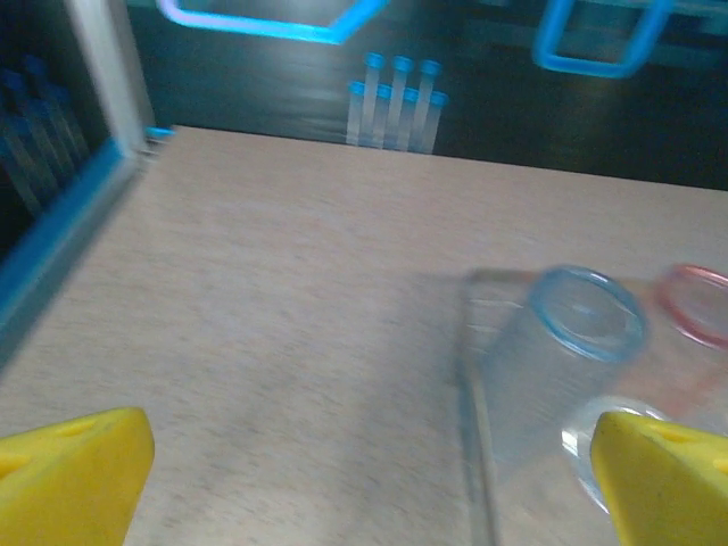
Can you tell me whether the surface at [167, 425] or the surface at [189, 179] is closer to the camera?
surface at [167, 425]
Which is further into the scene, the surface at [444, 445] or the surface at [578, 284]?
surface at [444, 445]
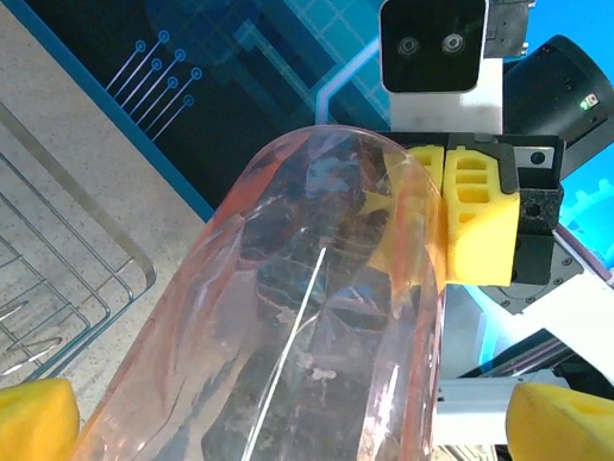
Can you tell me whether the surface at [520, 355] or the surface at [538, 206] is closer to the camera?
surface at [538, 206]
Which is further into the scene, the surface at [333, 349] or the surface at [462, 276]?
surface at [462, 276]
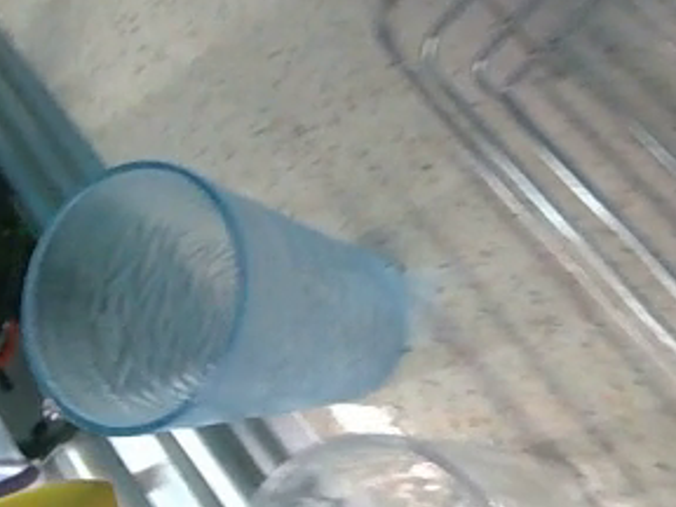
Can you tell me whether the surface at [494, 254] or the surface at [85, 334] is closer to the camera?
surface at [85, 334]
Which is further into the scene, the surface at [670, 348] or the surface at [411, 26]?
surface at [411, 26]
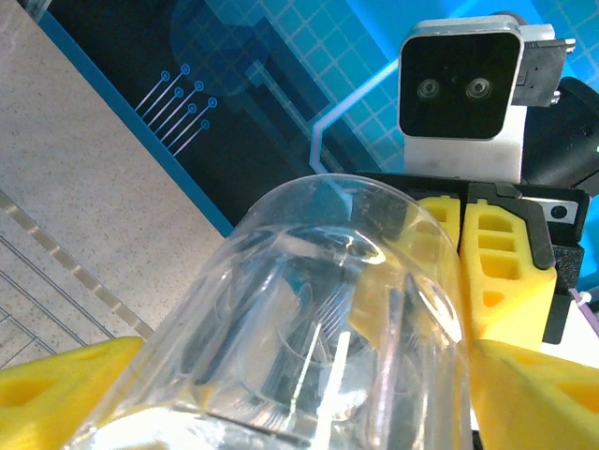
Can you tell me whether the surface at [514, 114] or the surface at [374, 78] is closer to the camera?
surface at [514, 114]
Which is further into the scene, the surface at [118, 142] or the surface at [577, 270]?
surface at [118, 142]
